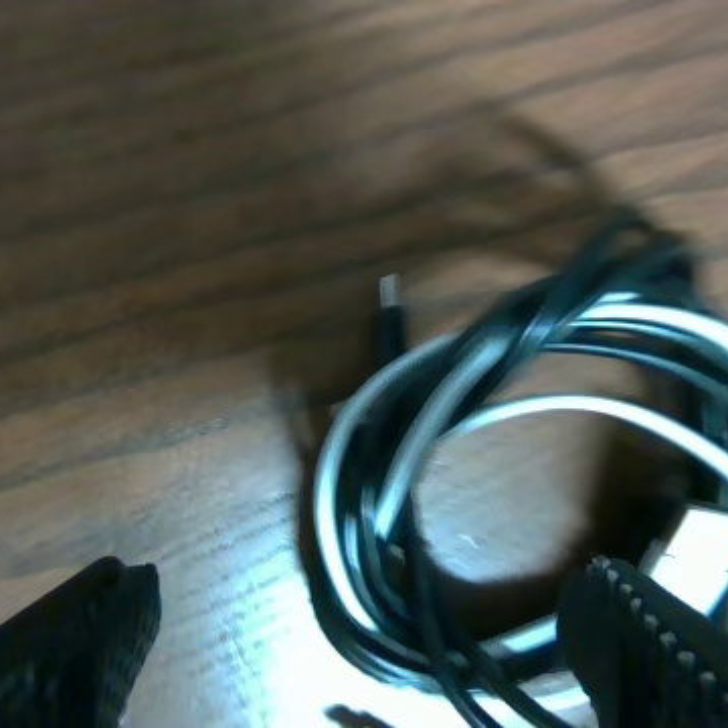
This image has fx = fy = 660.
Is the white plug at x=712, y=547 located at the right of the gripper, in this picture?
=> yes
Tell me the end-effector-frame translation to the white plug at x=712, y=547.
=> right 0.074 m, then down 0.022 m, then forward 0.035 m
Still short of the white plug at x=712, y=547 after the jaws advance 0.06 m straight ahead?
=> no
